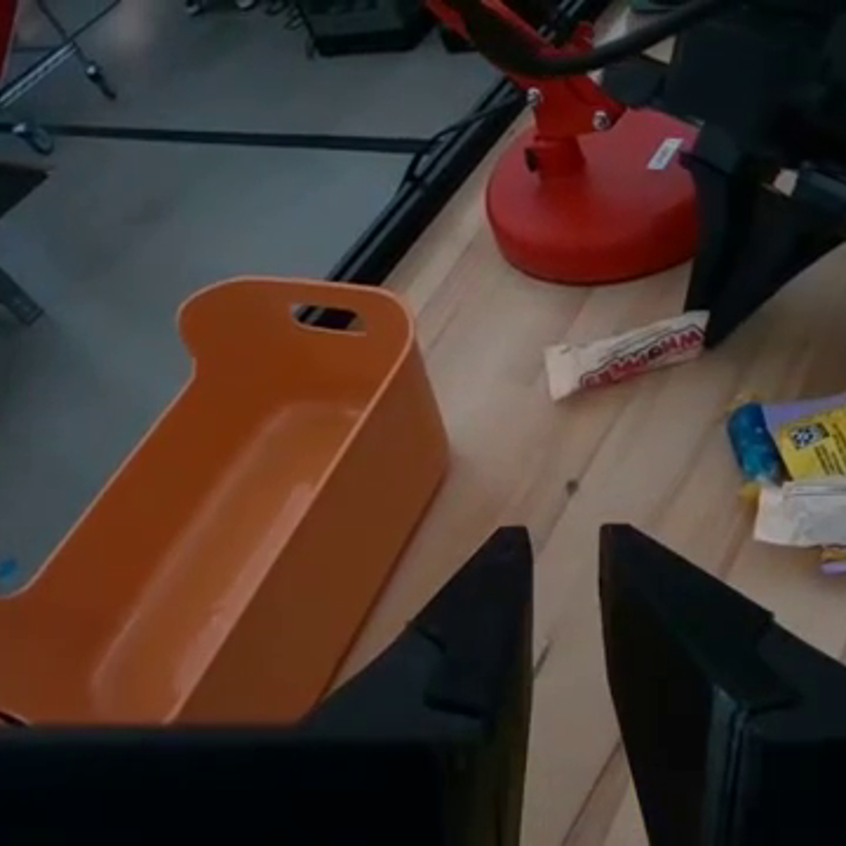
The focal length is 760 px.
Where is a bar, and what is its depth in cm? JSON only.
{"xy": [628, 353], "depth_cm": 34.3}
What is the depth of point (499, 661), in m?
0.067
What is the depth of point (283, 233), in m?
2.173
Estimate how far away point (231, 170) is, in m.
2.550
